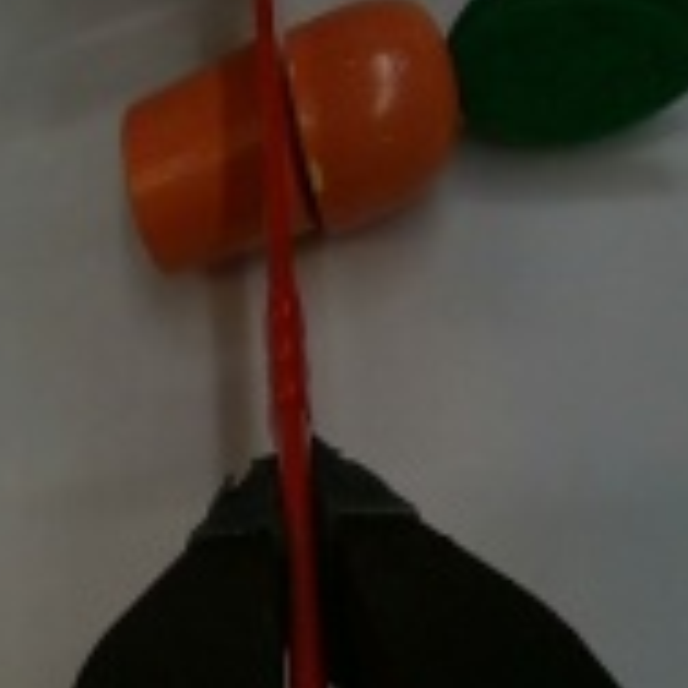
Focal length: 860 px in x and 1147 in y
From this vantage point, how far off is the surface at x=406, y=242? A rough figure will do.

Along the camera's viewing axis, the surface at x=406, y=242 is 22 centimeters out.

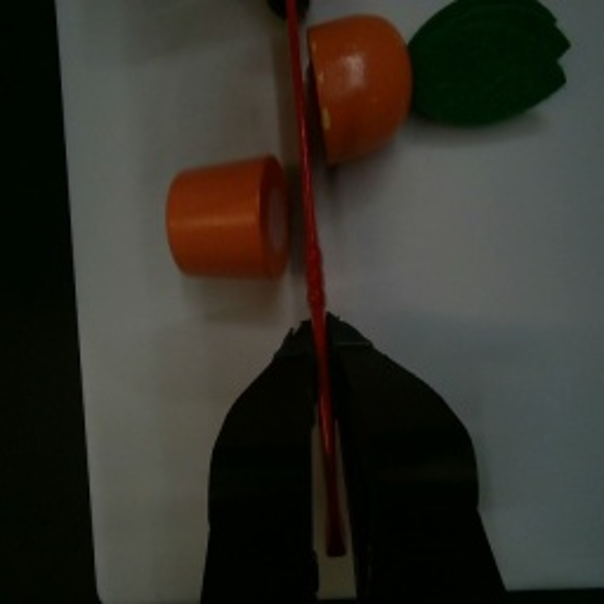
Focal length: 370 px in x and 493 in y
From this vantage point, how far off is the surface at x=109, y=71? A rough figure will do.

Along the camera's viewing axis, the surface at x=109, y=71 is 18 centimeters out.

